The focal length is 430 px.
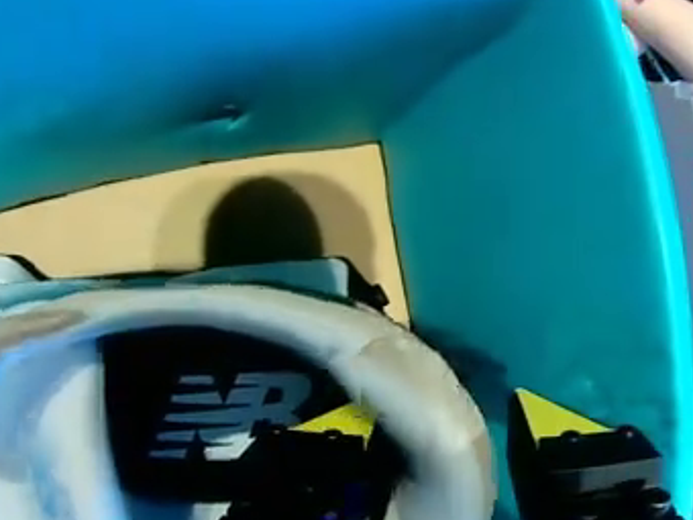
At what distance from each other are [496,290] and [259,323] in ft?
0.235

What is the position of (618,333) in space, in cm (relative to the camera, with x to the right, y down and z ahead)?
(5.8, 1.7, 7.9)

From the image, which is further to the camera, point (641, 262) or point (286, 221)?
point (286, 221)

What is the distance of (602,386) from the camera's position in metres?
0.086

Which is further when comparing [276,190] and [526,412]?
[276,190]

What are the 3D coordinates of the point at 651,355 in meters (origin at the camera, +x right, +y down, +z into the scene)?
(0.061, 0.021, 0.071)

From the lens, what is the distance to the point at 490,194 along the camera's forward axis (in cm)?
11.6

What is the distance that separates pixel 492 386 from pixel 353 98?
106 mm

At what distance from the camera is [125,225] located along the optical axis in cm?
16.4

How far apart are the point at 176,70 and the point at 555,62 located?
89 mm

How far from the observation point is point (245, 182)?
17.7cm

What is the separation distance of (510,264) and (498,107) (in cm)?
4.4

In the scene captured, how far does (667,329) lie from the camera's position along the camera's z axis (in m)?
0.066

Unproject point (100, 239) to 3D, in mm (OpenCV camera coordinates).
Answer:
(-106, -7, 161)

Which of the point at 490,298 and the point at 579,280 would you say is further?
the point at 490,298

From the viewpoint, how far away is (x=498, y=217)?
0.375 feet

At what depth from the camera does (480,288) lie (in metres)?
0.131

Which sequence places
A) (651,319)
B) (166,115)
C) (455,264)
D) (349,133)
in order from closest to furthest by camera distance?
(651,319) → (166,115) → (455,264) → (349,133)

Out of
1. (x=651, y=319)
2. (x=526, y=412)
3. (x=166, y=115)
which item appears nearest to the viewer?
(x=651, y=319)

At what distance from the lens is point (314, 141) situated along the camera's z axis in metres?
0.172

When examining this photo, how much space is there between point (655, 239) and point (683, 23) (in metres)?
0.687

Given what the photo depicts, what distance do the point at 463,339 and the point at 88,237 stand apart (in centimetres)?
15.7

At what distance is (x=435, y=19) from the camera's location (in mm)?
87
